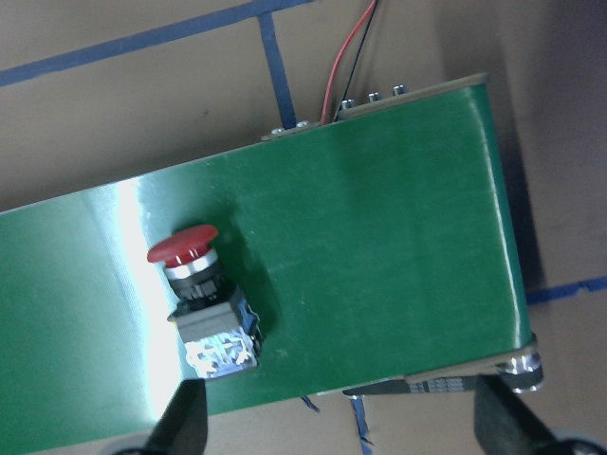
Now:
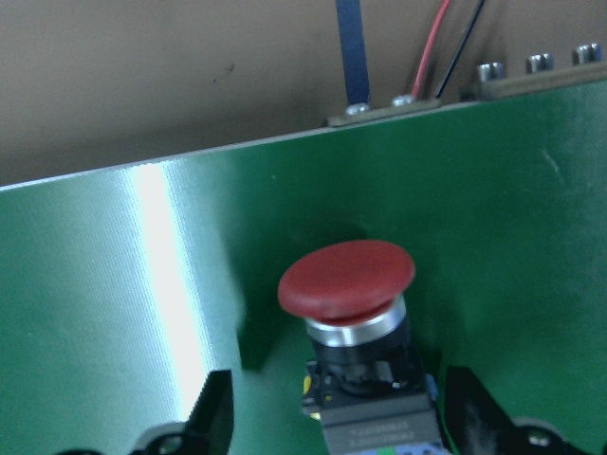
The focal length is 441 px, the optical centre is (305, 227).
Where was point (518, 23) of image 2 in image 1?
[383, 71]
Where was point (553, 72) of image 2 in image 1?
[376, 103]
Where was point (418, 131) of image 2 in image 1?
[308, 140]
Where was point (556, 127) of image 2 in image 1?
[382, 132]
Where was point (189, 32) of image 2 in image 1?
[178, 91]
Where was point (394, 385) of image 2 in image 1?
moved
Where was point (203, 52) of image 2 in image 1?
[188, 103]
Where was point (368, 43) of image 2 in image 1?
[291, 90]
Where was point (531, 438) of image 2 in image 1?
on the gripper
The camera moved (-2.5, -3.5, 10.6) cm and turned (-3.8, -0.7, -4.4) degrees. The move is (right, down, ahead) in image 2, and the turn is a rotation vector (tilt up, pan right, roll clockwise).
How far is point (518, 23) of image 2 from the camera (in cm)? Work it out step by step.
Match in image 1: (383, 71)
Lens distortion: small
With the camera's turn undone = (383, 71) rotated by (3.8, 0.7, 4.4) degrees = (404, 44)
Parallax in x = 404 - 518 = -114 px
Pixels from centre = 404 - 305 = 99 px
Depth = (focal length * move right - pixels from centre * move ahead) / parallax = (441 * (-2.5) - 99 * 10.6) / (-114) = (-1102.5 - 1049.4) / (-114) = -2151.9 / (-114) = 18.9 cm
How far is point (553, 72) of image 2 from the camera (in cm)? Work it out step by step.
Match in image 1: (376, 103)
Lens distortion: small
With the camera's turn undone = (376, 103) rotated by (3.8, 0.7, 4.4) degrees = (394, 77)
Parallax in x = 394 - 553 = -159 px
Pixels from centre = 394 - 305 = 89 px
Depth = (focal length * move right - pixels from centre * move ahead) / parallax = (441 * (-2.5) - 89 * 10.6) / (-159) = (-1102.5 - 943.4) / (-159) = -2045.9 / (-159) = 12.9 cm
